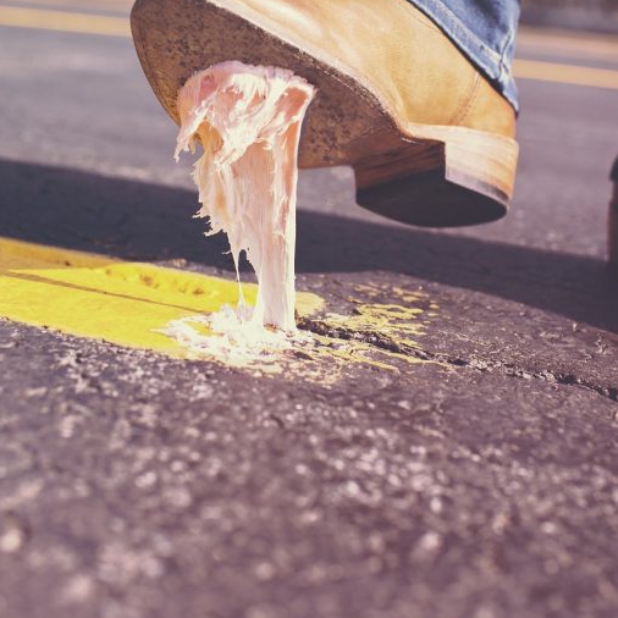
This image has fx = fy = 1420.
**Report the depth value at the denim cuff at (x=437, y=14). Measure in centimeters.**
About 90.4cm

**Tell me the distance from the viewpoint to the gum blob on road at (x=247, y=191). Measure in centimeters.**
About 81.1cm

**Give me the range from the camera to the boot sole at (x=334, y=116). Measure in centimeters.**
About 81.7cm

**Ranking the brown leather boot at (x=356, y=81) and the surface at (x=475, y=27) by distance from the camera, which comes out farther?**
The surface at (x=475, y=27)

